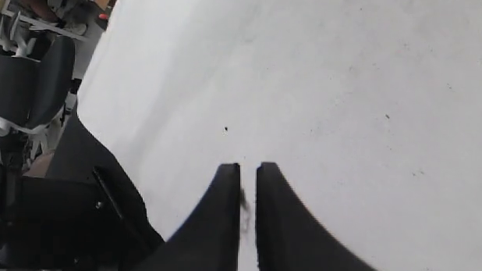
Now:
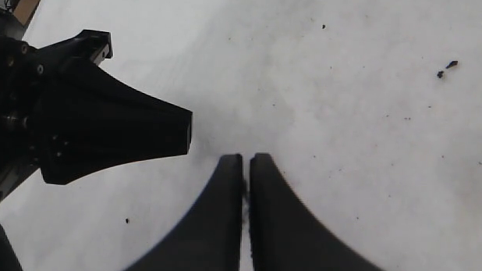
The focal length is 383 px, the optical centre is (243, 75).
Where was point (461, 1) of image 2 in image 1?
out of view
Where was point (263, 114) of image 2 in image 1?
[350, 19]
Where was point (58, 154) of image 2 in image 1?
moved
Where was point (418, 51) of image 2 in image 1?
out of view
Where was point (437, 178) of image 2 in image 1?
out of view
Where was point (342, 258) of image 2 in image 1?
on the gripper
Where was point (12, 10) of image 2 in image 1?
out of view
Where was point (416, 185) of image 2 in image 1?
out of view
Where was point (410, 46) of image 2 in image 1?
out of view
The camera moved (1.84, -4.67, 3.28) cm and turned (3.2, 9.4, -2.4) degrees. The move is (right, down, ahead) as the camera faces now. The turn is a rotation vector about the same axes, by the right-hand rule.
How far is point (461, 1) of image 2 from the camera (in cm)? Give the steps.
In image 1: out of view, so can't triangulate
Depth by eye ~ 19.4 cm
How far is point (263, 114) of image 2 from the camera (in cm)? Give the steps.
In image 1: (350, 19)
Lens distortion: small
Corrected for the turn = (350, 19) rotated by (-3.2, -9.4, 2.4) degrees = (286, 45)
Shift in y = 45 - 114 = -69 px
Pixels from centre = 45 - 75 = -30 px
Depth = (focal length * move down - pixels from centre * move ahead) / shift = (383 * (-4.67) - (-30) * 3.28) / (-69) = (-1788.61 - (-98.4)) / (-69) = -1690.21 / (-69) = 24.5 cm
